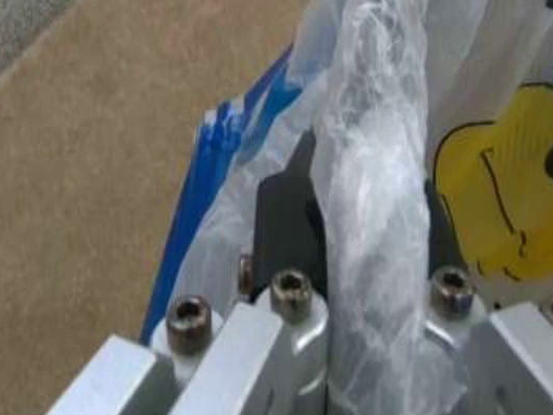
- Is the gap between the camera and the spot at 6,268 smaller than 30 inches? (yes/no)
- yes
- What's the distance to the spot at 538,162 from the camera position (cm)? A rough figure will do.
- 21 centimeters
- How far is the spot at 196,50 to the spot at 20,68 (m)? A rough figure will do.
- 0.20 meters
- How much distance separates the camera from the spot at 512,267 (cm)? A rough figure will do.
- 24 centimeters
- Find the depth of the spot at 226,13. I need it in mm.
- 700 millimeters
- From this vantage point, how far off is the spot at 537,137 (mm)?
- 205 millimeters
